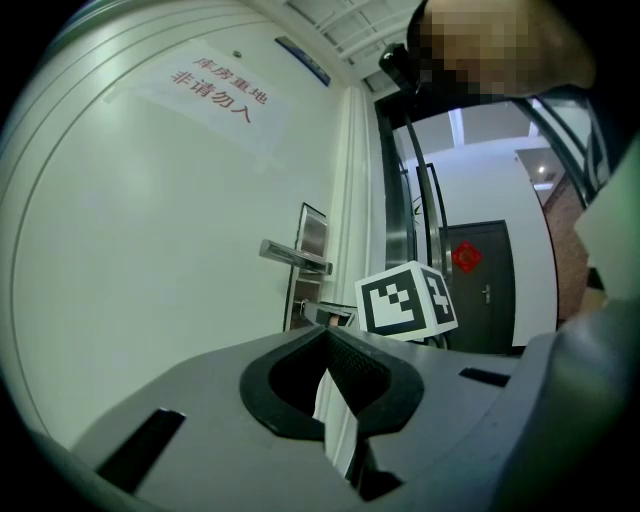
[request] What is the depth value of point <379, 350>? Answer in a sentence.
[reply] Relative to the camera, point <379, 350> sits at a depth of 6.9 cm.
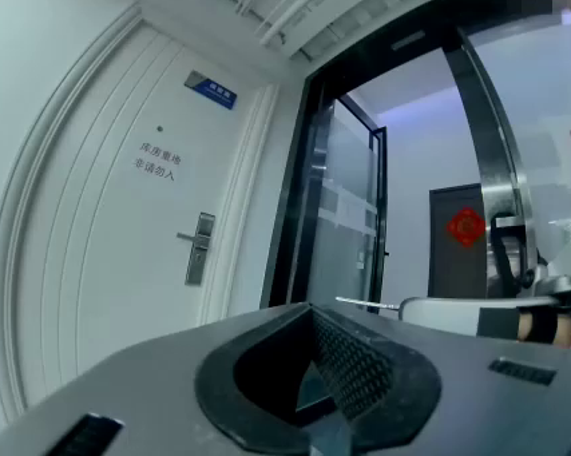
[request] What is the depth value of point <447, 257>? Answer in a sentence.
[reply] Relative to the camera, point <447, 257> sits at a depth of 291.7 cm.
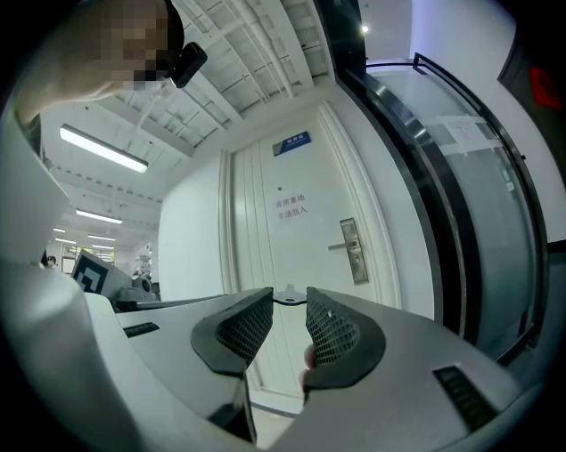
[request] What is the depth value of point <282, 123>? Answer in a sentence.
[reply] Relative to the camera, point <282, 123> sits at a depth of 92.7 cm.
